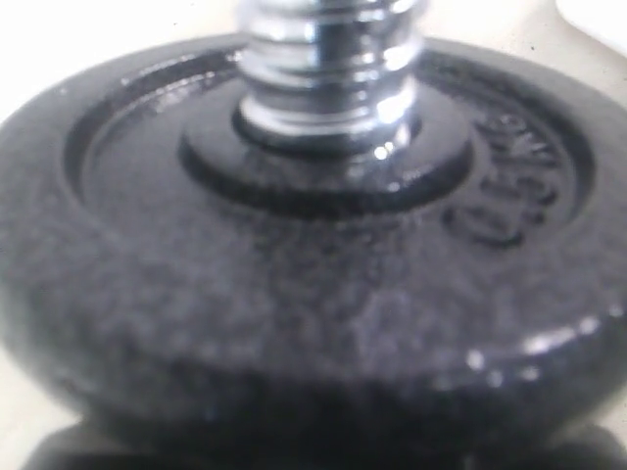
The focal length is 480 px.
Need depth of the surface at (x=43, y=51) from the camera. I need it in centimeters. Approximately 46.0 cm.
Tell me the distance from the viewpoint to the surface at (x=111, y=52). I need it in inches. Approximately 19.5 in.
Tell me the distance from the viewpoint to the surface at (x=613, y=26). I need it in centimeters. Approximately 30.8 cm.
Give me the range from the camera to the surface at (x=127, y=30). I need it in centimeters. Approximately 48.6 cm.
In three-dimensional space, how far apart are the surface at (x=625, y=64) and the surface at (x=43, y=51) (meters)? Approximately 0.477 m.
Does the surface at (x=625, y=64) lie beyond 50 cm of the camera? No.
